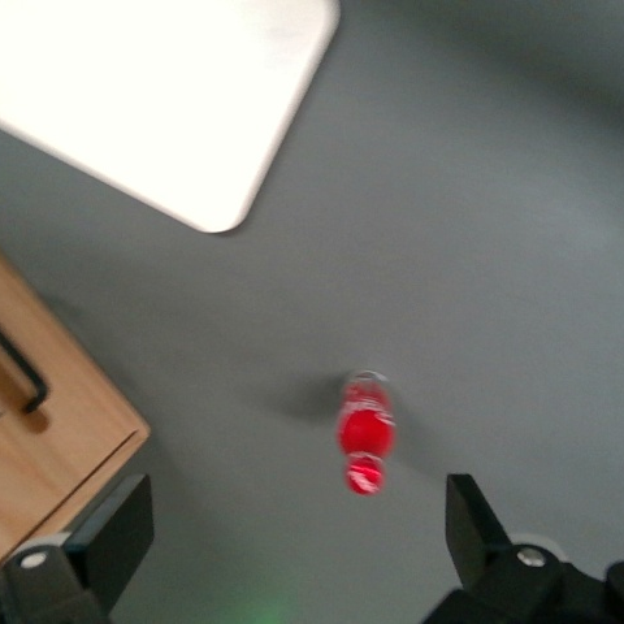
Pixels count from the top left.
What direction, left or right, puts the gripper in line with the bottle at (365, 419)? right
What advance is still needed to bring the fingertips level with the bottle at (365, 419)? 298 mm
